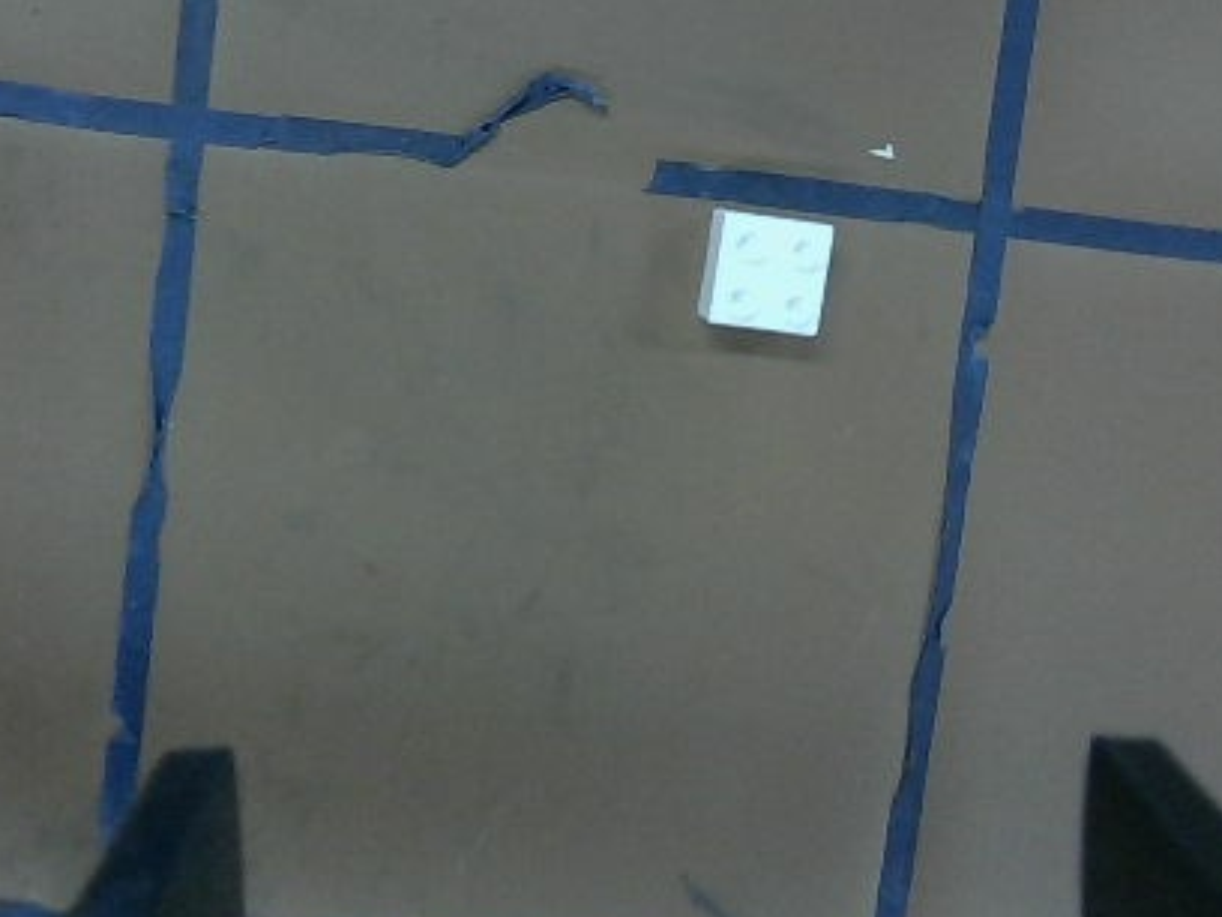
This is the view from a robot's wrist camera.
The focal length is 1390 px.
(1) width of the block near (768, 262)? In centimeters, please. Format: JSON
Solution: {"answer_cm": 3.5}
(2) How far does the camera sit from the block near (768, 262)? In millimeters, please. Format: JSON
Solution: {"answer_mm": 394}
